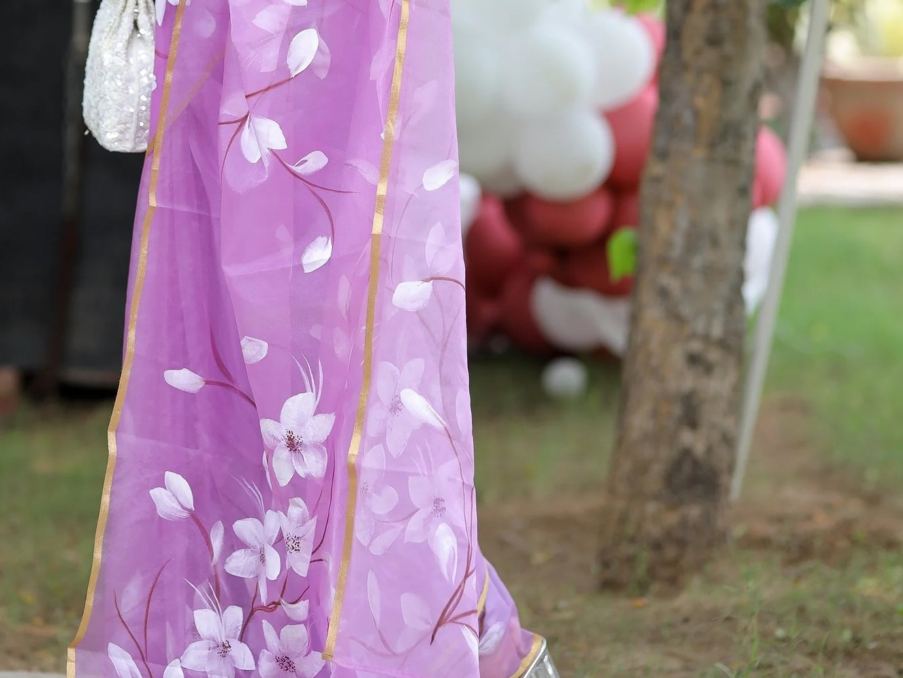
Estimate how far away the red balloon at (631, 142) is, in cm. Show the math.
Opposite edges: (651, 81), (632, 189)
Physical size ≈ 26.2 cm
Size in the image = √((651 - 632)² + (189 - 81)²) = 110 px
Focal length ≈ 4000 px
Depth = focal length × physical size / size in the image = 4000 × 26.2 / 110 = 952.7 cm
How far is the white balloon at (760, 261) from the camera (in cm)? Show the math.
Opposite edges: (764, 207), (752, 315)
Physical size ≈ 26.1 cm
Size in the image = √((764 - 752)² + (315 - 207)²) = 109 px
Depth = focal length × physical size / size in the image = 4000 × 26.1 / 109 = 957.8 cm
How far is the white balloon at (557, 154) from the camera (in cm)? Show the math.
Opposite edges: (513, 154), (614, 154)
Physical size ≈ 23.5 cm
Size in the image = 614 - 513 = 101 px
Depth = focal length × physical size / size in the image = 4000 × 23.5 / 101 = 930.7 cm
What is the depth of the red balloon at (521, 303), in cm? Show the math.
Opposite edges: (523, 256), (537, 351)
Physical size ≈ 24.6 cm
Size in the image = √((537 - 523)² + (351 - 256)²) = 96 px
Depth = focal length × physical size / size in the image = 4000 × 24.6 / 96 = 1025.0 cm
